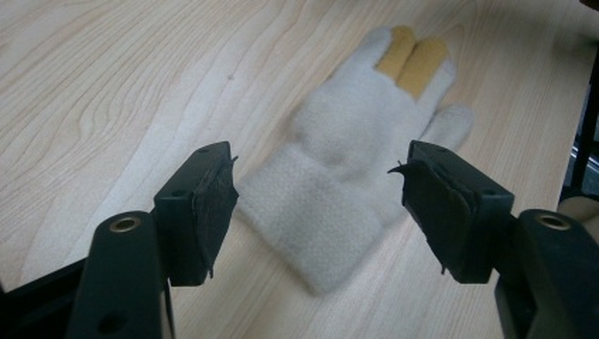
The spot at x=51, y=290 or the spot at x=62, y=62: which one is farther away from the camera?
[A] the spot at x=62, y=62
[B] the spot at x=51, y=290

A

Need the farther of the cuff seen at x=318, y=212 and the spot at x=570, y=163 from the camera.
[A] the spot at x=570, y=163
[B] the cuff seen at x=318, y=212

A

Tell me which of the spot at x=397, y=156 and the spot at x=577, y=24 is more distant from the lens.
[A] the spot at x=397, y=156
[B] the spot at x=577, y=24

B

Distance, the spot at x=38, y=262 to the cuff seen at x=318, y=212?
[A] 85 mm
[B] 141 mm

B

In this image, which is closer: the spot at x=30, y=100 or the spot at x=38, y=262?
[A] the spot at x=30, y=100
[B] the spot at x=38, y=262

B

